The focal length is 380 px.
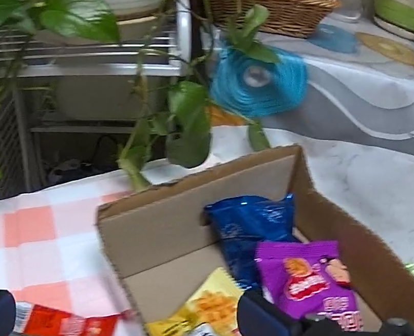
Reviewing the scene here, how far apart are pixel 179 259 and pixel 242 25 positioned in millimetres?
246

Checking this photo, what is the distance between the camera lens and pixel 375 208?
1.813ft

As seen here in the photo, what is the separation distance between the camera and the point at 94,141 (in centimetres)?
82.8

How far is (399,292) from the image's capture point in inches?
10.60

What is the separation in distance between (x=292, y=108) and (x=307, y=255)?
0.688ft

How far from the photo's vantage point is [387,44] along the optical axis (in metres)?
0.55

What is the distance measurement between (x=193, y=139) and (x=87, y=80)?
0.923ft

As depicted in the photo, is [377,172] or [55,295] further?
[377,172]

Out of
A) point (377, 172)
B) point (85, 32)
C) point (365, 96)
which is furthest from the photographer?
point (377, 172)

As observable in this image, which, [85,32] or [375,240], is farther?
[375,240]

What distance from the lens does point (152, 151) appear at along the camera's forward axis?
48.0cm

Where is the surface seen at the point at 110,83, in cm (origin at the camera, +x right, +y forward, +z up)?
(-14.6, 57.5, 13.4)

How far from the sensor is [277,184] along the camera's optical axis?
0.35 metres

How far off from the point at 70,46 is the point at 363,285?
0.33 meters

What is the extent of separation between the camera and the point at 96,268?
1.049 feet

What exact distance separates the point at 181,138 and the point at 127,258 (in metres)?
0.14

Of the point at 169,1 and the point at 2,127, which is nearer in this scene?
the point at 169,1

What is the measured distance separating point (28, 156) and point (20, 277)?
0.34 meters

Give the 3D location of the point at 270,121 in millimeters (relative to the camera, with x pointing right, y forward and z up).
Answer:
(79, 464, 58)

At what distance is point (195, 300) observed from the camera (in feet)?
0.87

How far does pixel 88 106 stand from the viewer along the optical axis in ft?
1.96

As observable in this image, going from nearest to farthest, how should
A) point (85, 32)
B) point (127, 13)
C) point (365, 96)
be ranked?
1. point (85, 32)
2. point (127, 13)
3. point (365, 96)

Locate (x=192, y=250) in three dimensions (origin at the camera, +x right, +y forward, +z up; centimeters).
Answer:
(-1.2, 32.6, -7.1)
